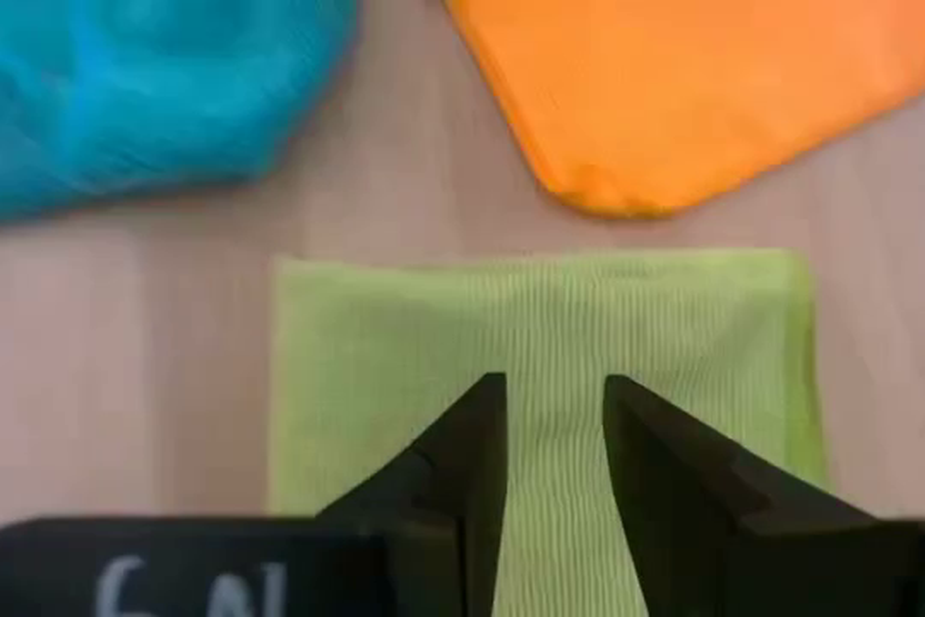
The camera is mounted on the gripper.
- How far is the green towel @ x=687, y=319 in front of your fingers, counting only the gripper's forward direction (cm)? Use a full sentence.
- Along the gripper's pointing direction, the green towel @ x=687, y=319 lies ahead of the fingertips by 6.1 centimeters.
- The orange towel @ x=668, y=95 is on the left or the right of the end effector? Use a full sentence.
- To grasp the orange towel @ x=668, y=95, the jaws have to slide right.
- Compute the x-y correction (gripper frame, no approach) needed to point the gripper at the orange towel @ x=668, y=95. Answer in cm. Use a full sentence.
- It's 4.5 centimeters right and 5.7 centimeters up in the gripper's frame.
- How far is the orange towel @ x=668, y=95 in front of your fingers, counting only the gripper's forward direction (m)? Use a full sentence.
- In the gripper's forward direction, the gap from the tips to the orange towel @ x=668, y=95 measures 0.106 meters.
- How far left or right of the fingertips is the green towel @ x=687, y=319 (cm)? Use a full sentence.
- Laterally, the green towel @ x=687, y=319 lies away from the gripper tips by 4.4 centimeters right.
